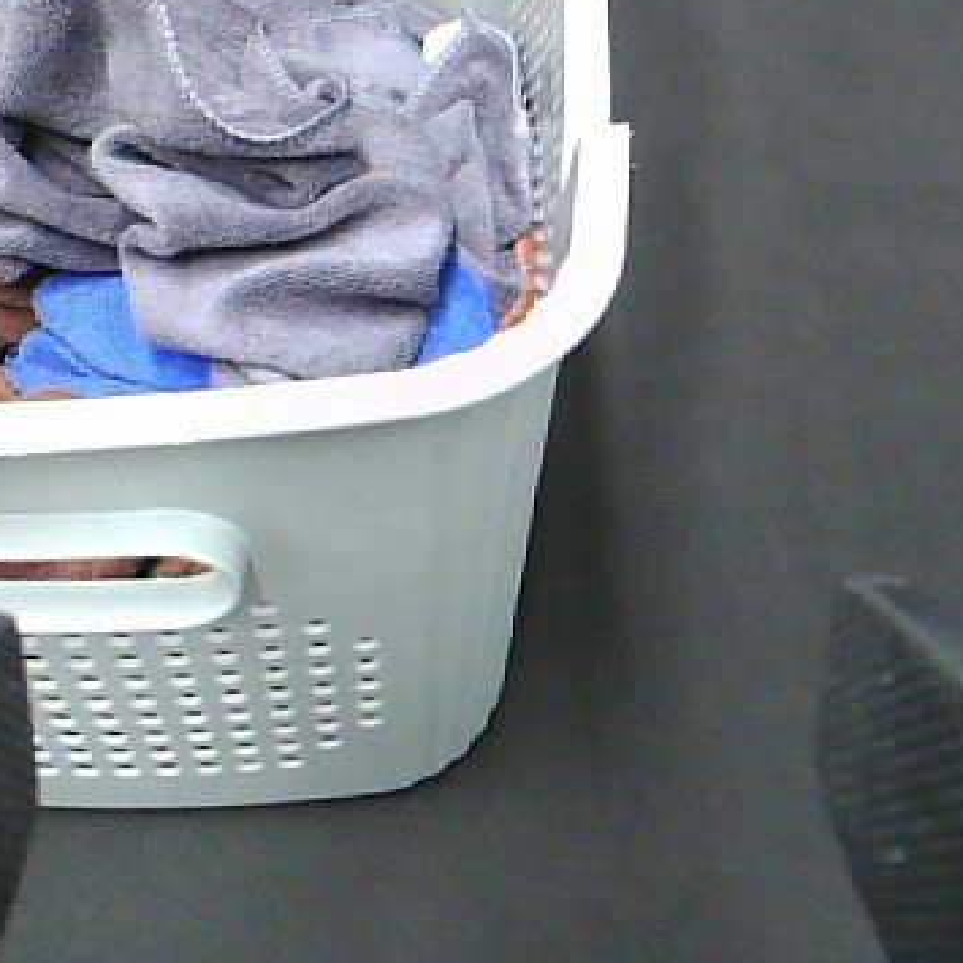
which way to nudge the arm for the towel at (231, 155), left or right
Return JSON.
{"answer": "left"}
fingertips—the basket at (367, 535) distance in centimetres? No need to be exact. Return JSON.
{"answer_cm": 14}
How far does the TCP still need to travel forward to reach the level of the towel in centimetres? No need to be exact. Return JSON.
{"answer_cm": 28}
